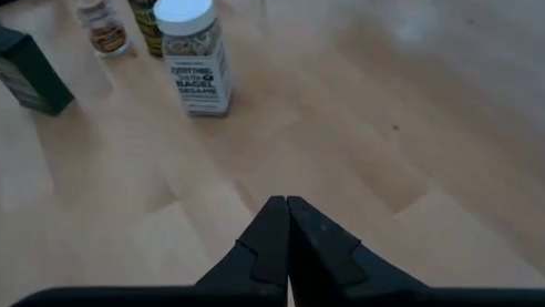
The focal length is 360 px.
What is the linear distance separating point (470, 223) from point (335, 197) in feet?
0.313

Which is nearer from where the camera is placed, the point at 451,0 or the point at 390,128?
the point at 390,128

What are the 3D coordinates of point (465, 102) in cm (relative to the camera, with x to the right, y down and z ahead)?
(17.2, -4.6, 32.9)

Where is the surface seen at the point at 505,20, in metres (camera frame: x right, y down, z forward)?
(0.248, -0.142, 0.391)

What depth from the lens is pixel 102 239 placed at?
0.273 metres

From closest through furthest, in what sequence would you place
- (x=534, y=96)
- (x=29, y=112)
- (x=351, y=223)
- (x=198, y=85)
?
(x=351, y=223)
(x=198, y=85)
(x=534, y=96)
(x=29, y=112)

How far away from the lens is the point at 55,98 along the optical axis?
1.138ft

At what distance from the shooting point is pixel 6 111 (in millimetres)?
366

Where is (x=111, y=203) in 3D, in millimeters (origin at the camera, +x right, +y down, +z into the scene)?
(-134, 41, 292)

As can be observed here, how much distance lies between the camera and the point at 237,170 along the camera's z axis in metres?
0.302

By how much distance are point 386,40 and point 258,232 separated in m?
0.359

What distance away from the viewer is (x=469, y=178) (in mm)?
284

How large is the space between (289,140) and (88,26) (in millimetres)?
257

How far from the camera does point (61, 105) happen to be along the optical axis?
0.355 metres

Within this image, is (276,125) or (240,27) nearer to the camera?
(276,125)

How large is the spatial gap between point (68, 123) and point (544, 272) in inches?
16.14

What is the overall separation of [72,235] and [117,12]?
1.031 feet

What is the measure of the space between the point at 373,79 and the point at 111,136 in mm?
259

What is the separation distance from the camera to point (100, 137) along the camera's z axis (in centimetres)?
33.4

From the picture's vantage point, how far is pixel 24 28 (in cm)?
45.7

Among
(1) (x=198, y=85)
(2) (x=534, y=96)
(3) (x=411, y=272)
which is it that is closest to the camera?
(3) (x=411, y=272)

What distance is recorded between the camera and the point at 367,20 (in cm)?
40.8

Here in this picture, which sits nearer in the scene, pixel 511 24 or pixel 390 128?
pixel 390 128
